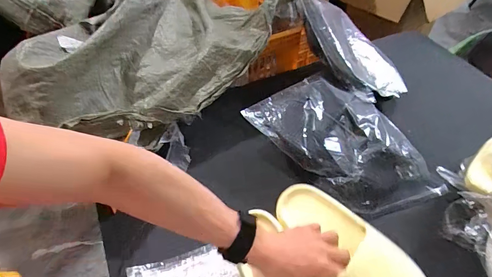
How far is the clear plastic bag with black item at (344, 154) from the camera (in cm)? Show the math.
Edge pixels: (240, 111), (447, 191)
Physical span ≈ 43.6 cm
Apparent span = √((447 − 240)² + (191 − 111)²) = 222 px
Focal length ≈ 320 px
Distance from the camera = focal length × physical span / apparent span = 320 × 43.6 / 222 = 62.8 cm
